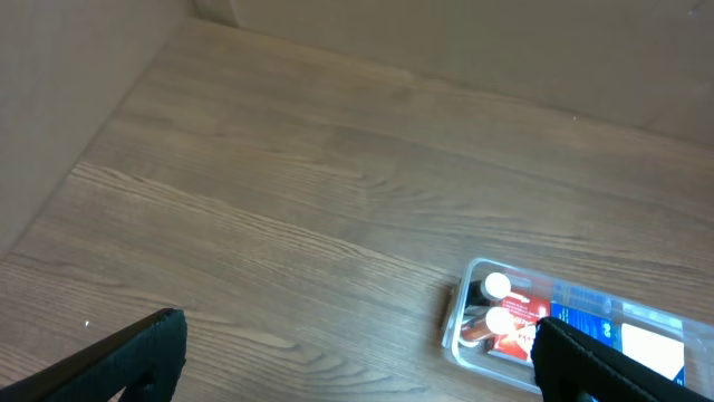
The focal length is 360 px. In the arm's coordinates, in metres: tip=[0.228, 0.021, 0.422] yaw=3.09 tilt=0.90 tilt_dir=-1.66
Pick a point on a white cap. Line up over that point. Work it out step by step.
White cap: pixel (497, 284)
Spot straight below the gripper: (340, 364)
Gap right in the image: about 0.180 m
Gap up in the image: about 0.086 m
Image right, in the arm's axes = (cos(yaw), sin(yaw)) = (cos(3.09), sin(3.09)) = (-0.999, 0.052)
Image up, in the arm's axes = (-sin(yaw), cos(yaw)) = (-0.052, -0.999)
Move = gap right * image right + gap up * image up = 0.180 * (-0.999, 0.052) + 0.086 * (-0.052, -0.999) = (-0.184, -0.077) m
New position = tip + move = (0.228, 0.021) + (-0.184, -0.077) = (0.044, -0.056) m
Distance to move = sqrt((-0.184)^2 + (-0.077)^2) = 0.199 m
Lined up to begin with (within 0.02 m)? 0.199 >= 0.02, so no
